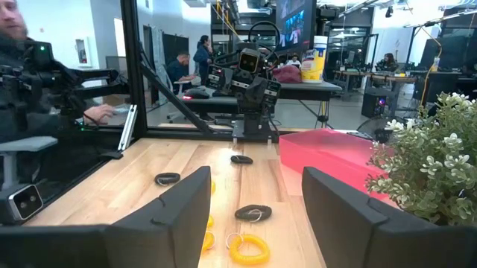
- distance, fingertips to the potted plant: 23.1 cm
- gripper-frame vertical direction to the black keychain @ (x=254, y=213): down
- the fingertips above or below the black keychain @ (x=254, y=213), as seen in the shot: above
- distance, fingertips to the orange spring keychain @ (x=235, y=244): 26.8 cm
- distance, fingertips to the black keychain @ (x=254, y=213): 31.9 cm
